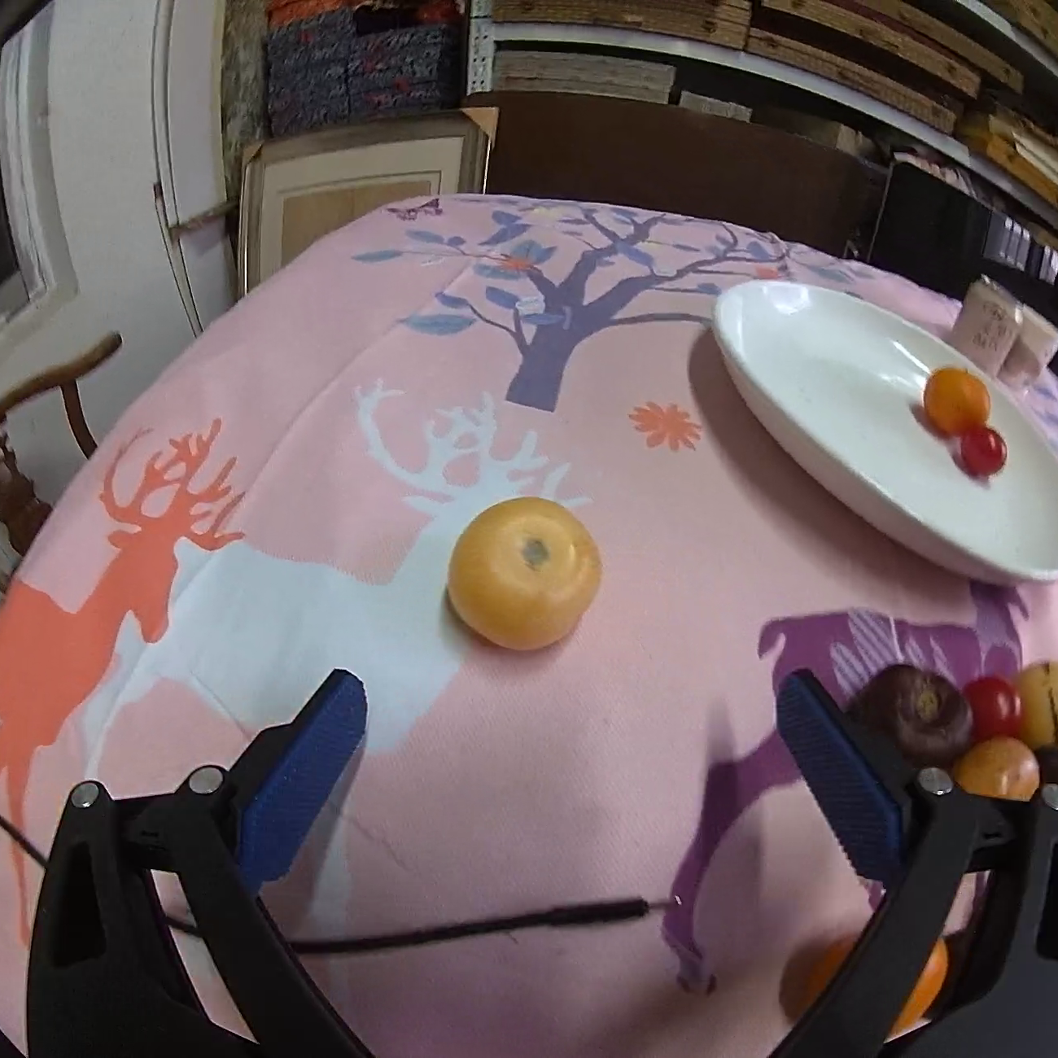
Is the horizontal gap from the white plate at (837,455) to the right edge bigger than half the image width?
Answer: No.
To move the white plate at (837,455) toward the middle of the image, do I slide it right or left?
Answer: Left.
